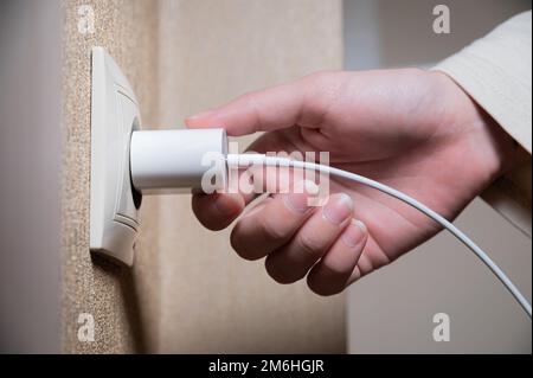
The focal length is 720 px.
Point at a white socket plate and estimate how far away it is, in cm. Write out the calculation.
Location: (111, 161)
Opposite edges: (102, 47), (116, 258)
Apparent span = sqrt((116 - 102)^2 + (258 - 47)^2) = 211 px
True span: about 8.5 cm
Depth = focal length * true span / apparent span = 720 * 8.5 / 211 = 29.0 cm
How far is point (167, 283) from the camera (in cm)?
41.7
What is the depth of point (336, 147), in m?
0.372
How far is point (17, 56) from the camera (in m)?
0.256
